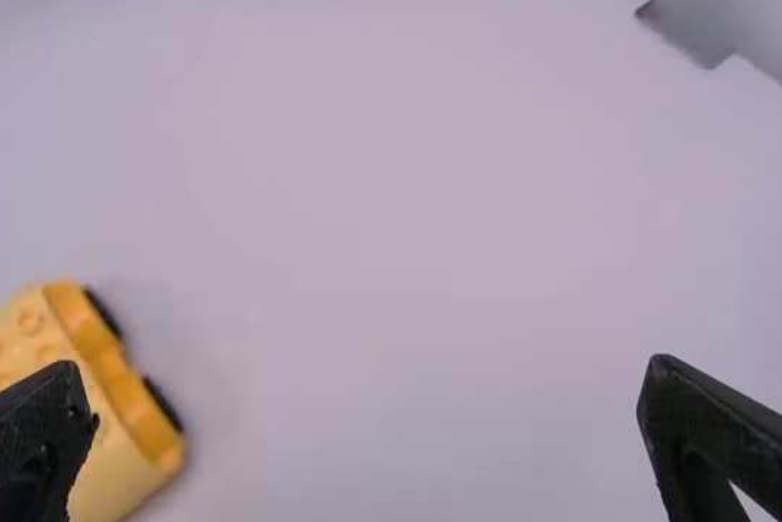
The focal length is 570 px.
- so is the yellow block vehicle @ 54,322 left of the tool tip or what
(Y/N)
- Y
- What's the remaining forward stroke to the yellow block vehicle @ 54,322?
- 95 millimeters ahead.
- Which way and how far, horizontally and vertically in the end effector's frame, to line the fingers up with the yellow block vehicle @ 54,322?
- You'd move 115 millimeters left and 65 millimeters down.
